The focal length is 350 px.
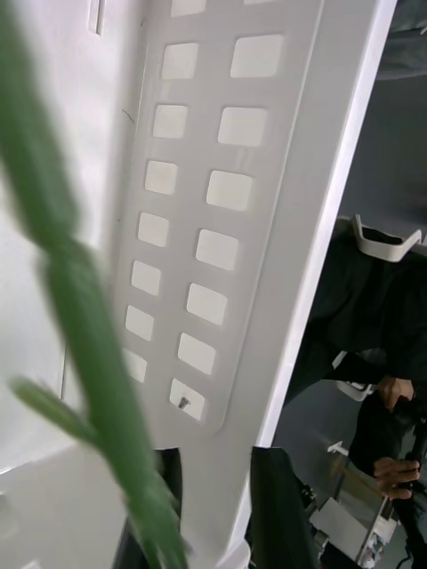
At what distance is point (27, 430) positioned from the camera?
0.18m

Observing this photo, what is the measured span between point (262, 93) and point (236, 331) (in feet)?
0.31

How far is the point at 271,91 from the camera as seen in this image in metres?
0.13

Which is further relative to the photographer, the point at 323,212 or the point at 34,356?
the point at 34,356

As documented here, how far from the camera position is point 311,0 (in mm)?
115

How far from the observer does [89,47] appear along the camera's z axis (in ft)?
0.46

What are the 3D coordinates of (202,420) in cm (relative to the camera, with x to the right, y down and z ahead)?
(-0.3, 6.6, 17.1)

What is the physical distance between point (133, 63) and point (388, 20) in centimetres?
10.2

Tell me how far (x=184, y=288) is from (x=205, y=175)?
0.05m

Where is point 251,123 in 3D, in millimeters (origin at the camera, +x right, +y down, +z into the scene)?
(16, -63, 134)

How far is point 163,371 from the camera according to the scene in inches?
7.28

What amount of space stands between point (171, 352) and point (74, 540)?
0.10 m

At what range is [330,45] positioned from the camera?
0.11 m

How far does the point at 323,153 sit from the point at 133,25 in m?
0.10

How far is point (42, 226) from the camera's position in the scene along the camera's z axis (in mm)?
134

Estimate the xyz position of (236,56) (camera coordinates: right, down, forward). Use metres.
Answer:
(0.010, -0.089, 0.134)

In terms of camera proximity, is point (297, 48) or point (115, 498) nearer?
point (297, 48)

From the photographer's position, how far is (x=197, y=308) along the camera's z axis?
16.5cm

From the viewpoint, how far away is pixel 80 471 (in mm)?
190

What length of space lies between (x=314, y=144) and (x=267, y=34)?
0.04 m
